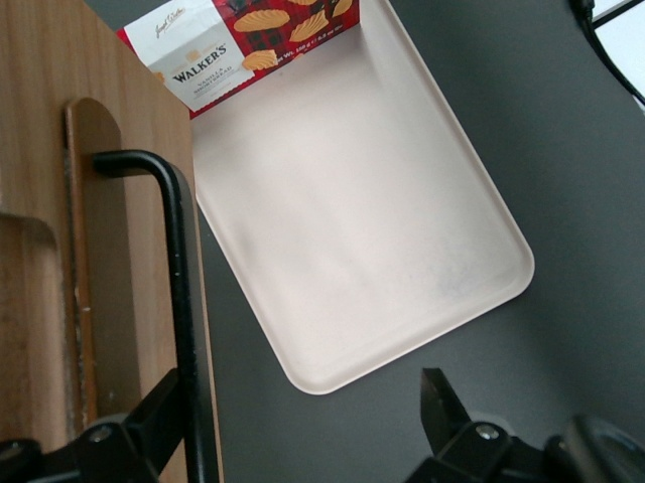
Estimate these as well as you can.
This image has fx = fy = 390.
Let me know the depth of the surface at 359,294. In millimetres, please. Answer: 394 millimetres or so.
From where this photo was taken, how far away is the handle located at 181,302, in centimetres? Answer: The depth is 13.5 centimetres.
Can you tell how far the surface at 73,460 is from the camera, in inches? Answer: About 3.7 inches.
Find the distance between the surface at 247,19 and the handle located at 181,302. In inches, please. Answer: ~11.0 inches
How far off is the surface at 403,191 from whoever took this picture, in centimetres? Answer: The surface at 403,191 sits about 39.5 centimetres away.
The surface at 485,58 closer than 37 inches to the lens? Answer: yes
